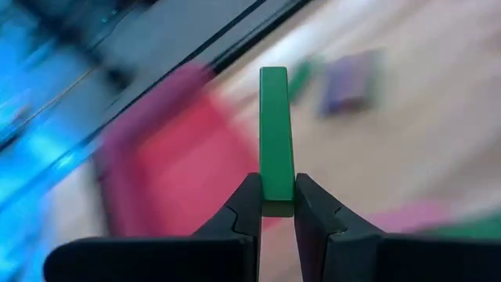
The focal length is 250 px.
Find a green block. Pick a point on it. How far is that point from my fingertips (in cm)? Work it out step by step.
Where the fingertips would meet: pixel (275, 187), depth ≈ 11.0 cm
Green block: pixel (275, 134), depth ≈ 11.5 cm
Forward = object depth − fingertip depth = 11.5 − 11.0 = 0.5 cm
Right of the fingertips ≈ 0.0 cm
Down from the fingertips ≈ -2.3 cm
Distance = √(forward² + right² + down²) = √(0.5² + 0.0² + (-2.3)²) = 2.4 cm
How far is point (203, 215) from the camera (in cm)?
33.5
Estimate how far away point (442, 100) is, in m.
0.282
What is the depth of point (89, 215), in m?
0.414
